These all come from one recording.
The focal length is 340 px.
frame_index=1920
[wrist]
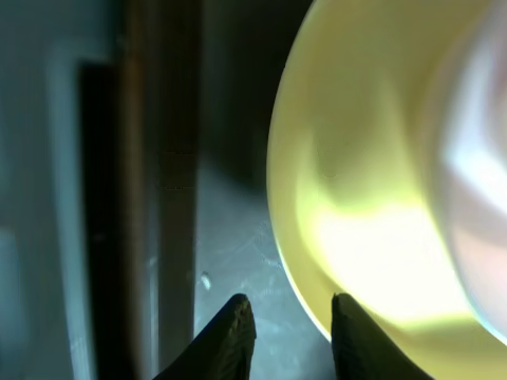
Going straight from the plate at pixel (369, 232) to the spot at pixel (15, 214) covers 12 centimeters.
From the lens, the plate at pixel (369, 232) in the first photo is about 11 centimeters away.
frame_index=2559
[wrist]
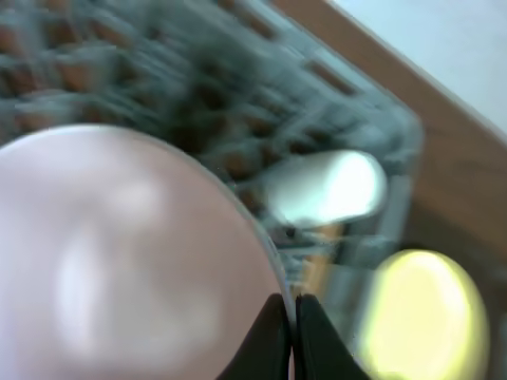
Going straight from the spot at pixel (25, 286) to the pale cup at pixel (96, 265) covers 2 centimeters.
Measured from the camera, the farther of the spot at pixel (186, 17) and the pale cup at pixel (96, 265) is the spot at pixel (186, 17).
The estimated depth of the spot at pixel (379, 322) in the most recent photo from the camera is 38 centimeters.
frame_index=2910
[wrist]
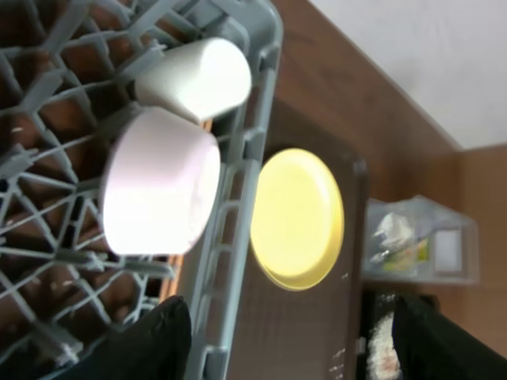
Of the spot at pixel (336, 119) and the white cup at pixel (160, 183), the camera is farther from the spot at pixel (336, 119).
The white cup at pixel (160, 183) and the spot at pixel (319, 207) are 31 centimeters apart.
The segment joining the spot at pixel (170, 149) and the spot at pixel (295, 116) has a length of 29 centimeters.
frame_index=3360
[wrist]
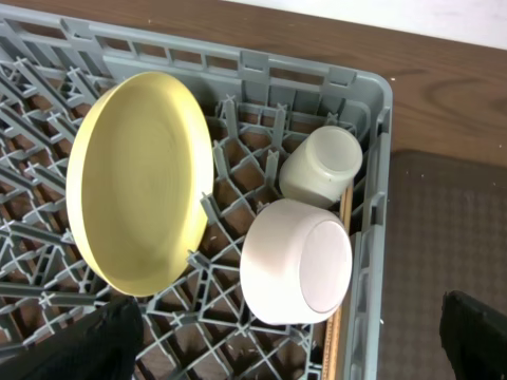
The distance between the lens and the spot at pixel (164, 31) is 49 centimeters.
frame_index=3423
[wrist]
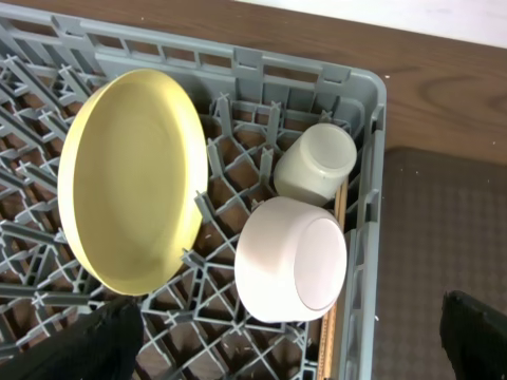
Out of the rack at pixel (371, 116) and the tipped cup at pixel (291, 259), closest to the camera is the tipped cup.
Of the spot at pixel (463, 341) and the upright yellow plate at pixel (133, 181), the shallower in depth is the spot at pixel (463, 341).
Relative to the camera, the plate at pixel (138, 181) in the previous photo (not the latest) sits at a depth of 30 centimeters.
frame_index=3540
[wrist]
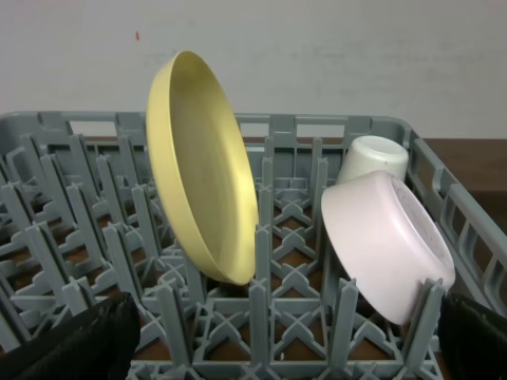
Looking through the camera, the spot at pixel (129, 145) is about 42 centimeters away.
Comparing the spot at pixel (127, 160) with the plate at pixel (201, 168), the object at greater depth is the spot at pixel (127, 160).
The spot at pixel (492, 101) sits 56 centimeters from the camera.
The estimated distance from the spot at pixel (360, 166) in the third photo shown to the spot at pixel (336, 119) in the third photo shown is 9 centimeters.
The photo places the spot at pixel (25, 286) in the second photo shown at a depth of 12 centimeters.
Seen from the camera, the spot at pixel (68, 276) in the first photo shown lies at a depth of 13 centimeters.
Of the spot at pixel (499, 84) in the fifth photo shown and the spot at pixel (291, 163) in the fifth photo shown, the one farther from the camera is the spot at pixel (499, 84) in the fifth photo shown.
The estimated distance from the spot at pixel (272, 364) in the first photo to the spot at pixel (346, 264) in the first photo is 6 centimeters.
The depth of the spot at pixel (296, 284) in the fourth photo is 27 centimeters.
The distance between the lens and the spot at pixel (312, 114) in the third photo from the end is 43 centimeters.
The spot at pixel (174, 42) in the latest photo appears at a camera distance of 56 centimeters.
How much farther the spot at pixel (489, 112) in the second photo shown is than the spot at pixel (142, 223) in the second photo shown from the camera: 40 centimeters.
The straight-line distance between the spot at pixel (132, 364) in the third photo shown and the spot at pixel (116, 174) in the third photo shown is 18 centimeters.
